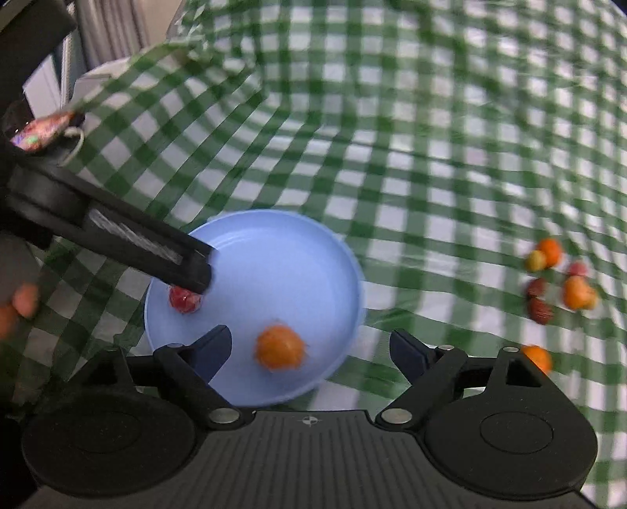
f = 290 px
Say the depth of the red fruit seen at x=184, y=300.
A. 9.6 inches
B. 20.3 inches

A.

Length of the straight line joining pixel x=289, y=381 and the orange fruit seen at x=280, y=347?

1.2 inches

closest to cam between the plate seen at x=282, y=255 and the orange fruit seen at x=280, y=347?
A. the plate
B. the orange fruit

B.

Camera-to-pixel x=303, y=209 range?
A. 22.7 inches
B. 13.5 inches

B.

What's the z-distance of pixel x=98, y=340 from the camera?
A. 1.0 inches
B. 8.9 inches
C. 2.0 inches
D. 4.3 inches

B.

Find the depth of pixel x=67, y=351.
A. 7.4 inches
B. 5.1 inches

A.

